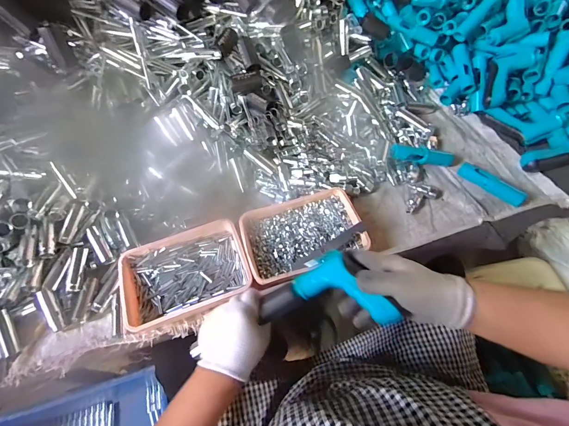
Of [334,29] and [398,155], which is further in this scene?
[334,29]

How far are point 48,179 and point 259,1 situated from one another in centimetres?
51.7

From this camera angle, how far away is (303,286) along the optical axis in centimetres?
40.0

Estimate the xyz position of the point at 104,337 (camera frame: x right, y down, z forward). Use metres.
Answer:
(-0.281, 0.195, 0.480)

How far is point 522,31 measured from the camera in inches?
27.03

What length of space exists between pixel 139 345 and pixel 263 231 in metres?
0.27

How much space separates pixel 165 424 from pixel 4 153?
0.48 meters

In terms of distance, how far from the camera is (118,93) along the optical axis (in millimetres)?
589

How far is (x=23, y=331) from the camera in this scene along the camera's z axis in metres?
0.48

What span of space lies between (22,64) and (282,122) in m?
0.46

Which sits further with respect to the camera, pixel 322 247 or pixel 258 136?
pixel 258 136

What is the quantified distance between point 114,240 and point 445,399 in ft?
1.77

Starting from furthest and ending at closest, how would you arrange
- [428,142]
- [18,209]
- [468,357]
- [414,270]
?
1. [428,142]
2. [468,357]
3. [18,209]
4. [414,270]

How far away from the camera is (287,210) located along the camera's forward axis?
22.38 inches

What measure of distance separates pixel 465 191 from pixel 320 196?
0.941ft

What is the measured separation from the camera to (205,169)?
0.60 meters

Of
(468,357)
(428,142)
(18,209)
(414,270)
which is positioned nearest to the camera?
(414,270)

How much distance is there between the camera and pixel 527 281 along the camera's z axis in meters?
0.85

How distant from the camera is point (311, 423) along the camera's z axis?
307 millimetres

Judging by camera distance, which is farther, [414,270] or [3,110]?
[3,110]

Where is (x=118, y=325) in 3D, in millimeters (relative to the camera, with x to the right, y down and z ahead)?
(-257, 175, 475)

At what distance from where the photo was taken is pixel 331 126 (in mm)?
642

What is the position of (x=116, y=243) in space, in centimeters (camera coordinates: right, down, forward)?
(-29.8, 5.5, 54.6)
